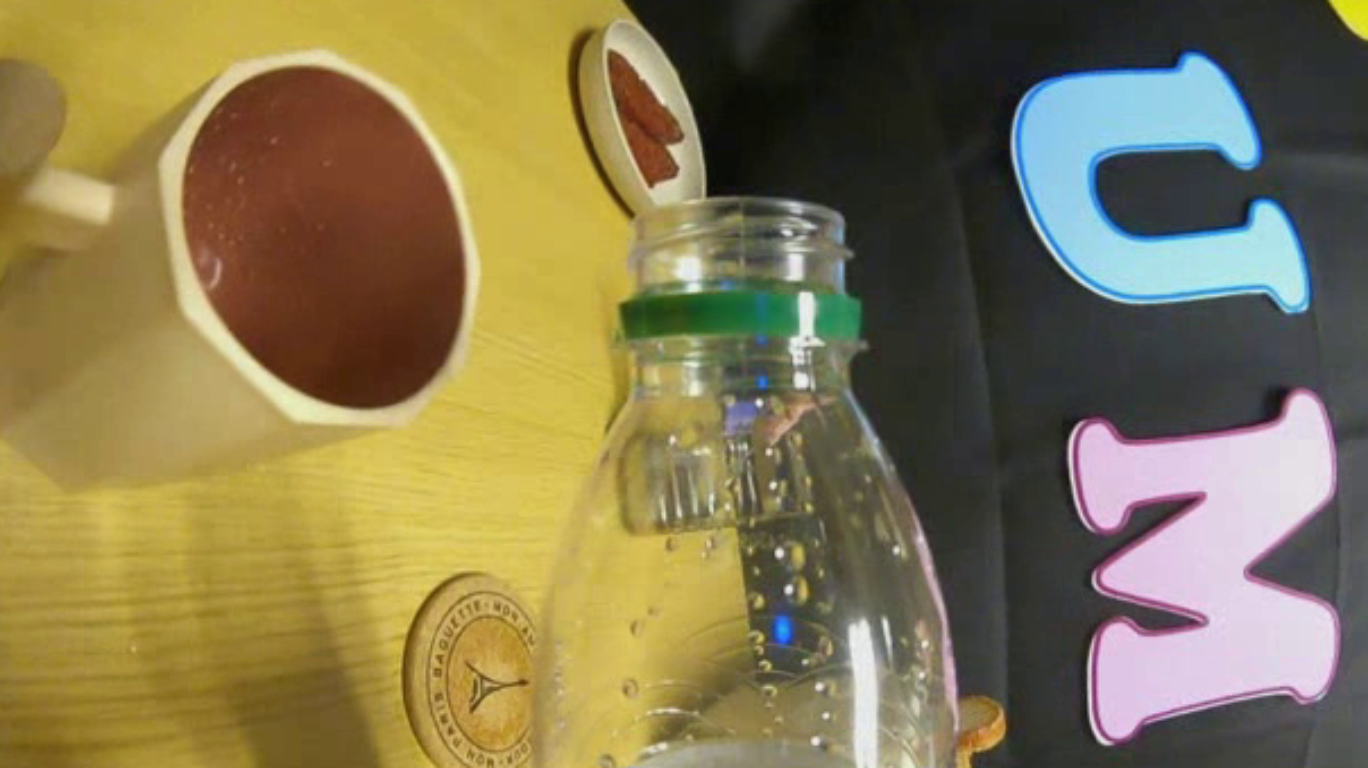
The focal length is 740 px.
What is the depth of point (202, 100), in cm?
6.9
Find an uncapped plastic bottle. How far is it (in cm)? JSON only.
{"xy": [744, 617], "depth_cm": 8.7}
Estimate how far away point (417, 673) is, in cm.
23.3
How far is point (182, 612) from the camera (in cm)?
15.5
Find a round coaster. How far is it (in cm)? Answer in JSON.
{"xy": [472, 678], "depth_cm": 25.8}
